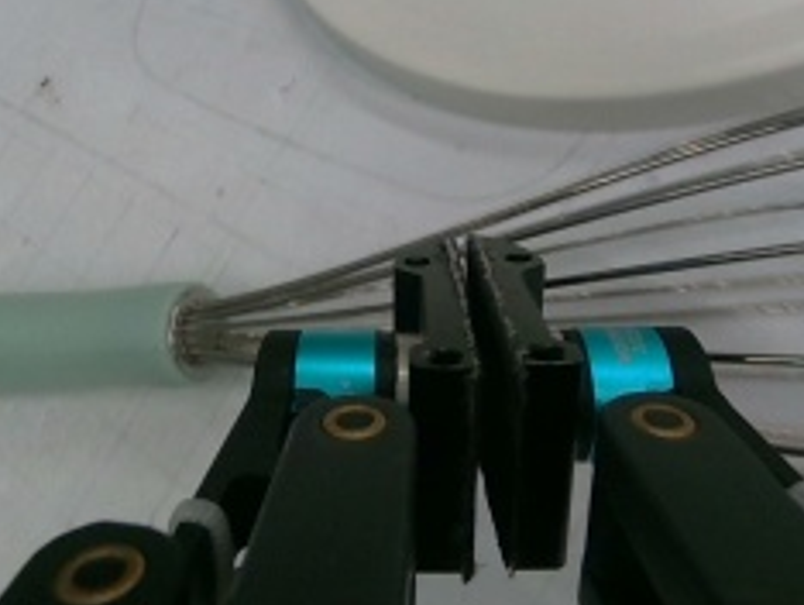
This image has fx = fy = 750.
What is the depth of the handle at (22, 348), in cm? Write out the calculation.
True size ≈ 2.4 cm
Edges: (20, 294), (25, 393)
Size in the image = √((25 − 20)² + (393 − 294)²) = 99 px
Distance from the camera = focal length × true size / size in the image = 750 × 2.4 / 99 = 18.2 cm
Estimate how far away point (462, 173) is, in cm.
16.1
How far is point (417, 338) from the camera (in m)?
0.089
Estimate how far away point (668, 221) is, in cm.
14.1
